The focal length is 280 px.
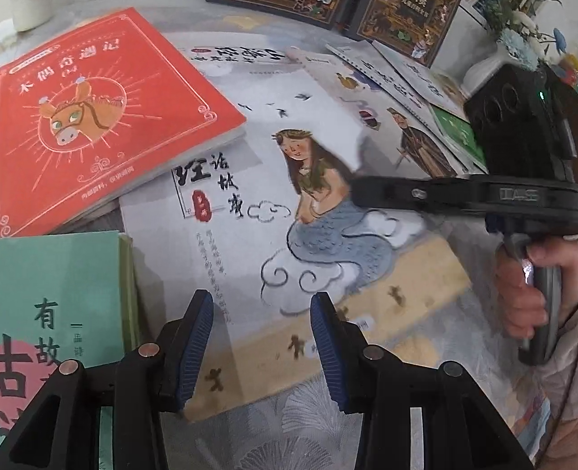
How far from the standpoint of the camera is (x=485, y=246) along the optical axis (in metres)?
0.221

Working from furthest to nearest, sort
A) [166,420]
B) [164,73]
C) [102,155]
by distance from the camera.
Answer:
[164,73] → [102,155] → [166,420]

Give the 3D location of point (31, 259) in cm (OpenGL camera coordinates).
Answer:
(-9.7, -1.0, -7.1)

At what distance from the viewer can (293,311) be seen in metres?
0.135

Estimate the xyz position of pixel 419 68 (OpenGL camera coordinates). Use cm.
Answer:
(23.2, 27.8, -37.5)

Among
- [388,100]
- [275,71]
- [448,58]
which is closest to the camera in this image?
[275,71]

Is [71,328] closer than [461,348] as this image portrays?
Yes

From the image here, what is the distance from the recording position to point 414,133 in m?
0.246

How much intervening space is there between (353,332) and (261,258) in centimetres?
6.6

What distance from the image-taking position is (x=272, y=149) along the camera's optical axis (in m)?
0.173

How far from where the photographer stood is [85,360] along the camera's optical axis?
2.63 inches

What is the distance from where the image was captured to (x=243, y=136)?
0.553 feet

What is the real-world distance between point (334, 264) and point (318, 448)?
0.101 metres

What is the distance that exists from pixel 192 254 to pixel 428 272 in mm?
153

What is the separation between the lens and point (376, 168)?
199mm

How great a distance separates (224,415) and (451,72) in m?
0.741

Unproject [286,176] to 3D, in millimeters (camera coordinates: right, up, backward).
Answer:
(-1, 36, -168)

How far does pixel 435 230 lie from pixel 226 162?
15.9cm

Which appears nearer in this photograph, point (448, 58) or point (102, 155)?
point (102, 155)

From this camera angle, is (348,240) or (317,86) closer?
(348,240)

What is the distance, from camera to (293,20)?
321 millimetres

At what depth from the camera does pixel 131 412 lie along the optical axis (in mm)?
50

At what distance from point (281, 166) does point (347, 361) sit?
0.125 m
